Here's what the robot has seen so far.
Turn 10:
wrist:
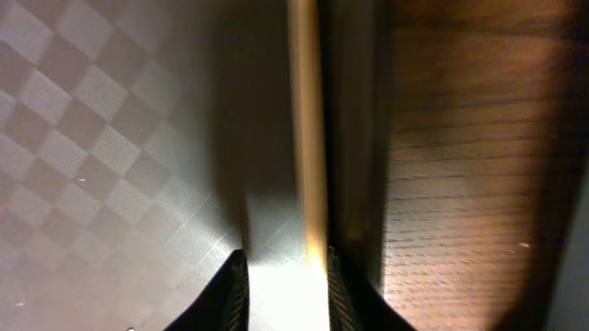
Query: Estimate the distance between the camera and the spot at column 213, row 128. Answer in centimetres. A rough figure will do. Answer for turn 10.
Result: 9
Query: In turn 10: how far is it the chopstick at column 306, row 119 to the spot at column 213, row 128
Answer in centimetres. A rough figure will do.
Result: 3
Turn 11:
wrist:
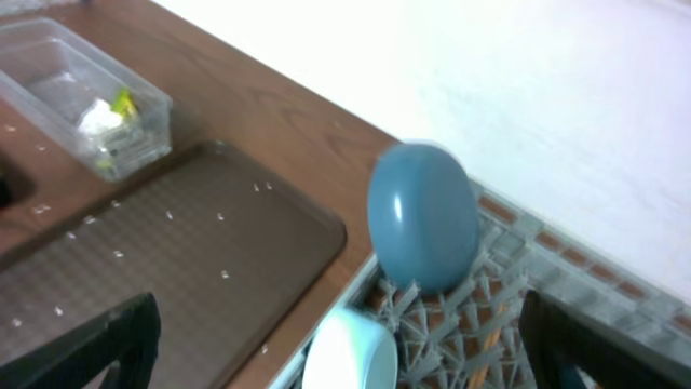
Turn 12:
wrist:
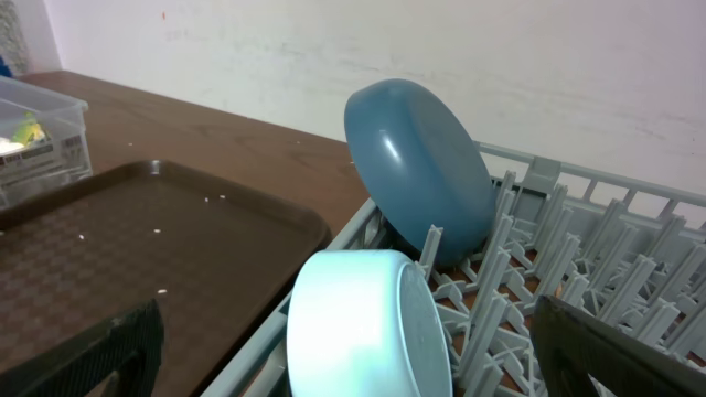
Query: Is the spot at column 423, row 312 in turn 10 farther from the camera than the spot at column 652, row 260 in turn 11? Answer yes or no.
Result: No.
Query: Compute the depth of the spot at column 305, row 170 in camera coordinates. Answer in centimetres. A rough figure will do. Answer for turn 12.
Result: 54
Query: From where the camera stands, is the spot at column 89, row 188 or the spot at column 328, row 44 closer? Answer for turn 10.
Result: spot at column 328, row 44
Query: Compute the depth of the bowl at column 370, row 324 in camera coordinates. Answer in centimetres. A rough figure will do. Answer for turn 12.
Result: 16
